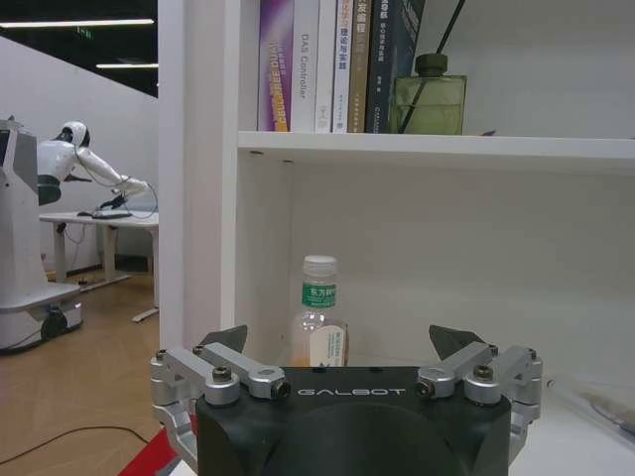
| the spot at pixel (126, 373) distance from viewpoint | 207.1cm |
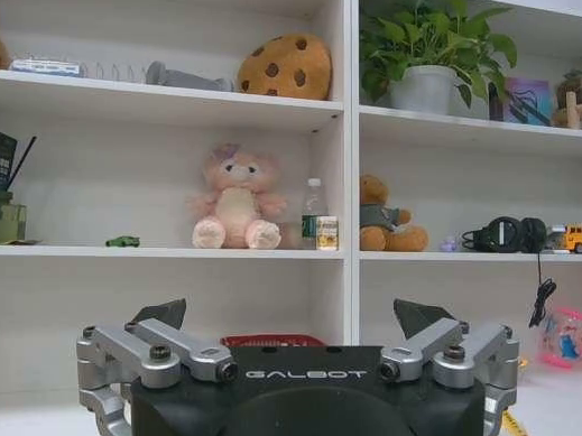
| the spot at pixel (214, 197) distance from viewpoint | 106.5cm |
